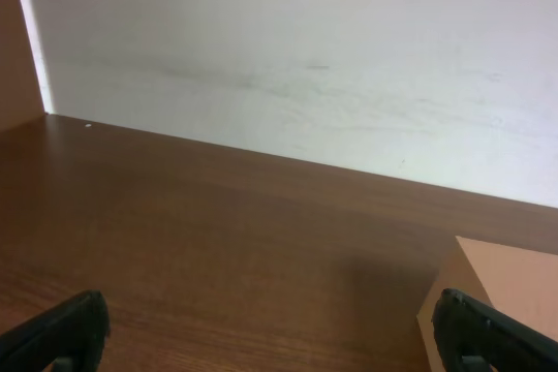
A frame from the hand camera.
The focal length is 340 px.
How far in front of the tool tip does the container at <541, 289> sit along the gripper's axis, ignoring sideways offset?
114mm.

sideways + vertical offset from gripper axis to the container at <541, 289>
Right: 195mm; down: 102mm.

